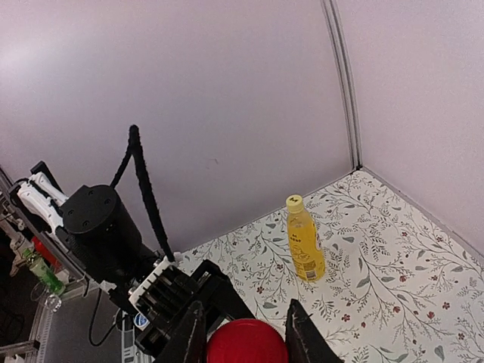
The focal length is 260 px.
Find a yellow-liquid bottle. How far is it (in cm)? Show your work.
Pixel: (304, 243)
Opposite edges: (289, 242), (316, 235)
Apparent size = sqrt((316 - 289)^2 + (242 - 235)^2) = 28 px
True size ≈ 5.3 cm
Distance = focal length * true size / apparent size = 260 * 5.3 / 28 = 49.2 cm
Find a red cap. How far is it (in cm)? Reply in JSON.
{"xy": [246, 342], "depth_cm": 7.9}
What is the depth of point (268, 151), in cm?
73.2
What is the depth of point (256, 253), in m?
0.656
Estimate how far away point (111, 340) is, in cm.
52.7
